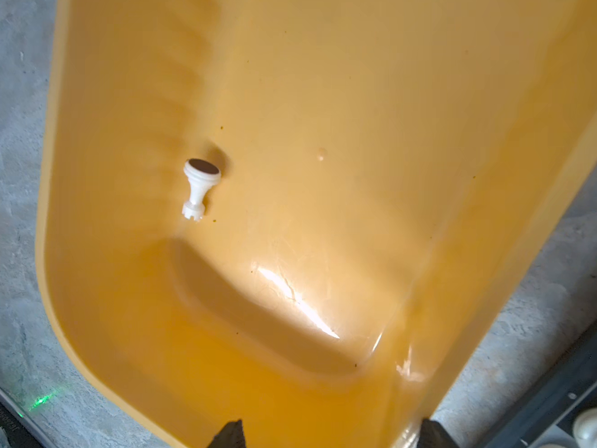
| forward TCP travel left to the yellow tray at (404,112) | 8.7 centimetres |
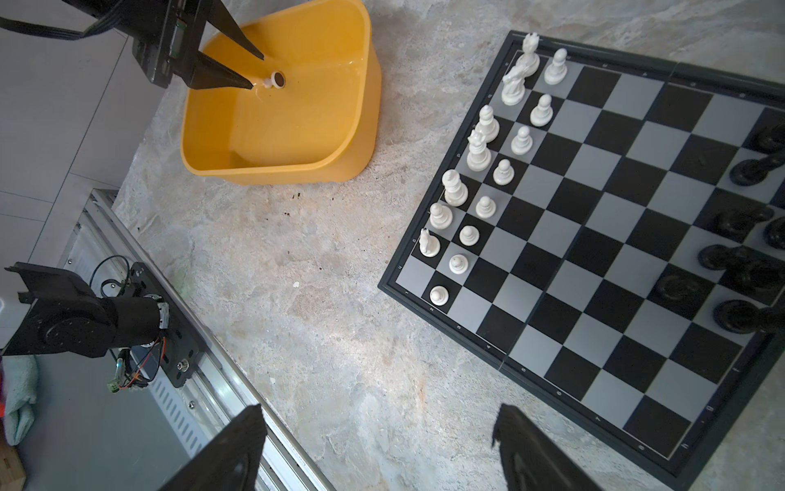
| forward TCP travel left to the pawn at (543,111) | 18.5 centimetres |
